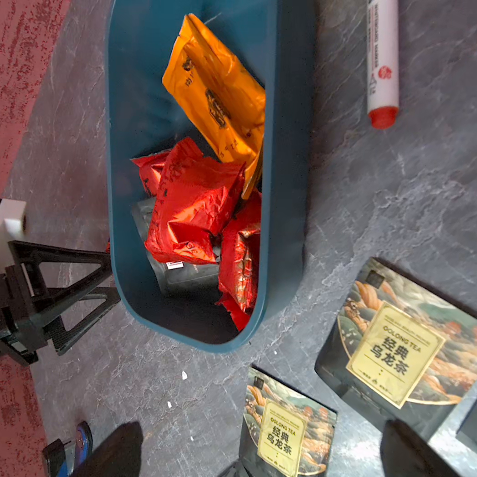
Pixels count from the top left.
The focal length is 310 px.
Query: My fingers vs the red-and-white marker pen at x=382, y=61: how far apart, left to right?
Result: right by 7 cm
Query: Looking at the image, does the teal storage box at x=287, y=141 sit to the right of the end effector? Reply YES or NO.
Result: YES
Query: How far forward, along the gripper's axis, is the teal storage box at x=287, y=141 from the tips of the jaws?
Result: approximately 12 cm
Query: Quick one: depth of the red-and-white marker pen at x=382, y=61?
Result: approximately 17 cm
